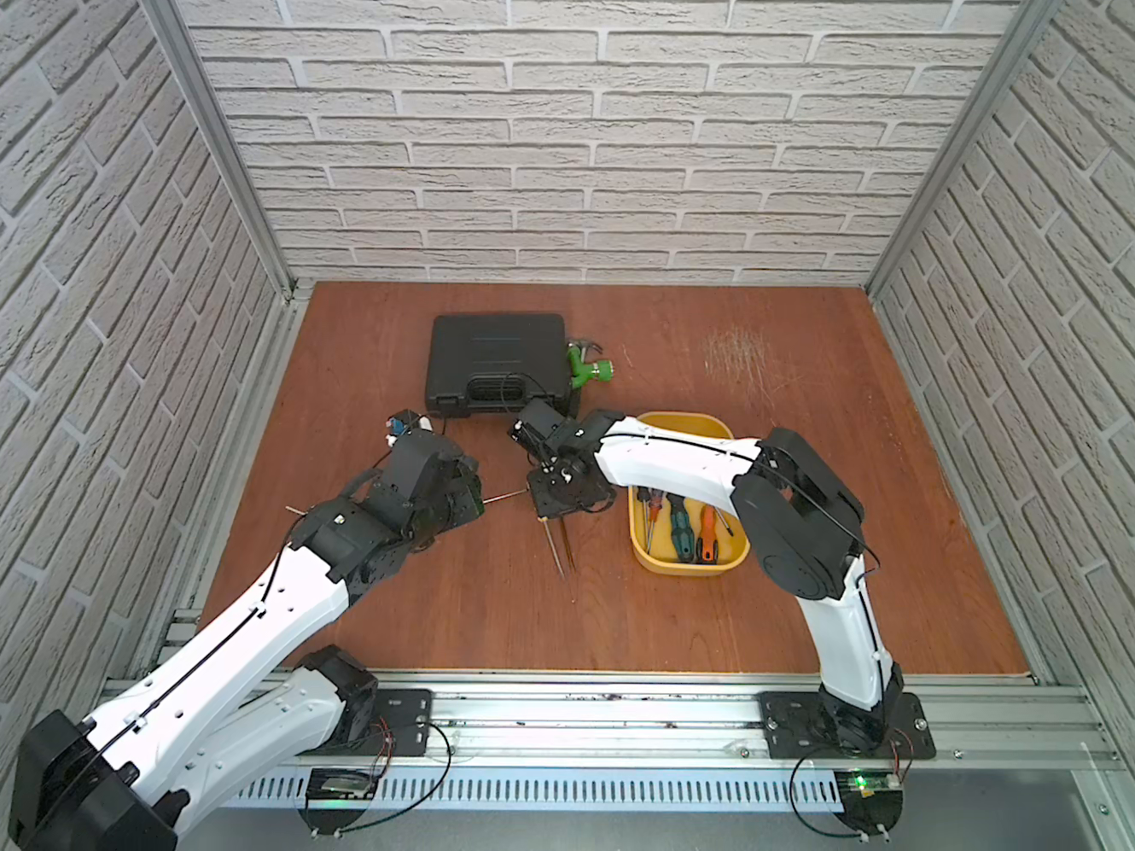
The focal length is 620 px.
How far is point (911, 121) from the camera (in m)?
0.996
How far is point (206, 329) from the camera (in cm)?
99.7
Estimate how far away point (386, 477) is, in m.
0.592
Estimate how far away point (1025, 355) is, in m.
0.875
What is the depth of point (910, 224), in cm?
112.2
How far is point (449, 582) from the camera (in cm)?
86.2
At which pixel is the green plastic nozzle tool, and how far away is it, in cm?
(602, 371), 106.3 cm
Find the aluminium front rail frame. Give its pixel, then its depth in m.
(585, 743), 0.746 m
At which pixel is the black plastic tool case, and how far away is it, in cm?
(482, 365), 102.3 cm
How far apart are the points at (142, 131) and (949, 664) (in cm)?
128.2
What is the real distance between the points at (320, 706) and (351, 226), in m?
0.817
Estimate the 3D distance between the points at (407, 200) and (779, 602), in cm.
88.9
